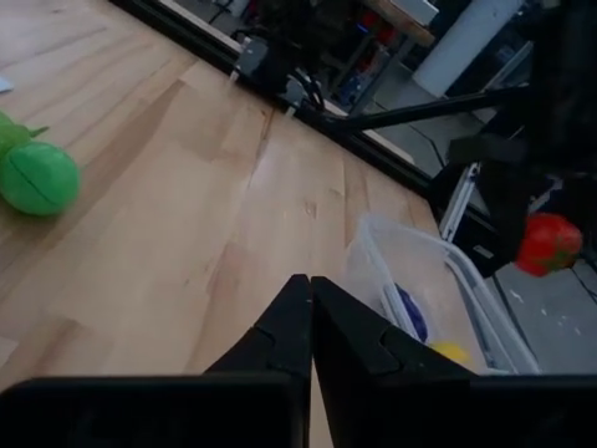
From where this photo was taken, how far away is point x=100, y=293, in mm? Maybe 258 mm.
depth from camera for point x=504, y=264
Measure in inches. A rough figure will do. 33 in or so.
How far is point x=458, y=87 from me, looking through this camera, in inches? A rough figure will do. Roughly 211 in from the viewpoint.
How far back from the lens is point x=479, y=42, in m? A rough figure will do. Around 4.92 m.
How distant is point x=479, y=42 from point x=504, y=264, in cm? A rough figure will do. roughly 497 cm
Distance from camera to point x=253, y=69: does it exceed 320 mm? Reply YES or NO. YES
